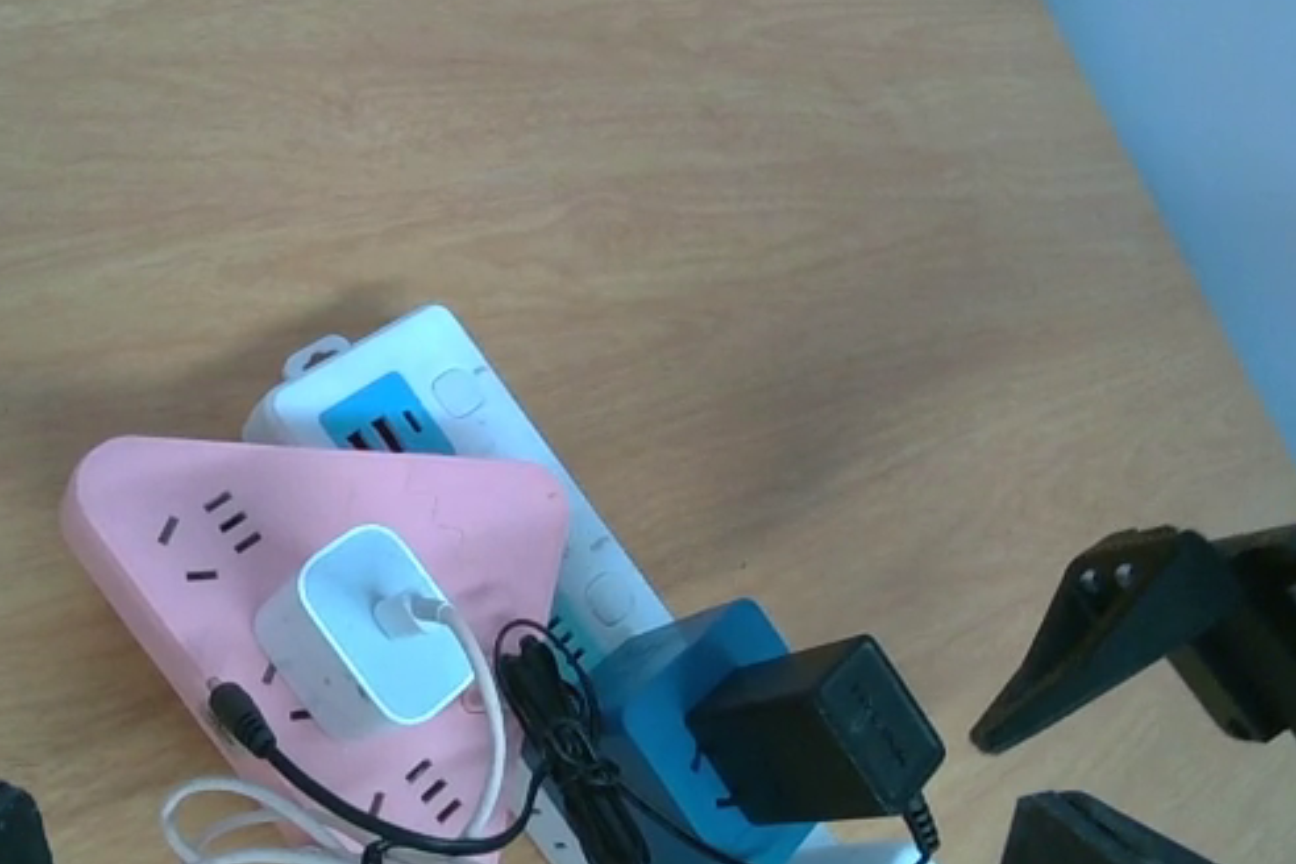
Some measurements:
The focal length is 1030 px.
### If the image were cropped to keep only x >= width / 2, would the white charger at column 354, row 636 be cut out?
Yes

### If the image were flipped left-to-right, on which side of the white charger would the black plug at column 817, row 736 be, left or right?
Left

